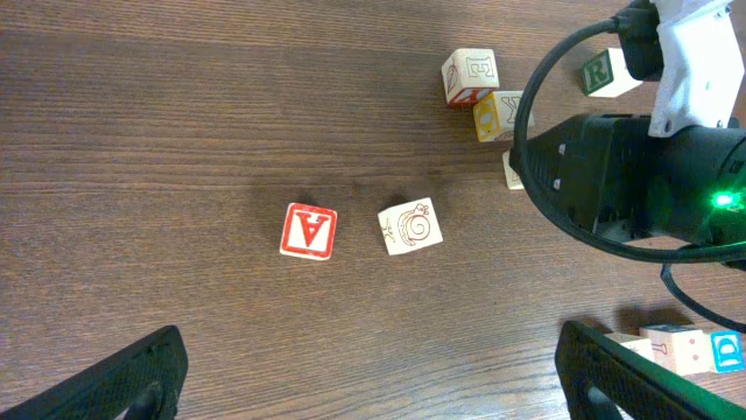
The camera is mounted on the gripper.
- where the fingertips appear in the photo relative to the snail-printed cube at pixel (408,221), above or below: below
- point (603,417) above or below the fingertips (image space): below
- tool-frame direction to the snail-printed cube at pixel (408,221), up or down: down
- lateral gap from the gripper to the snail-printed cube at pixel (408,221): right by 2.3 cm
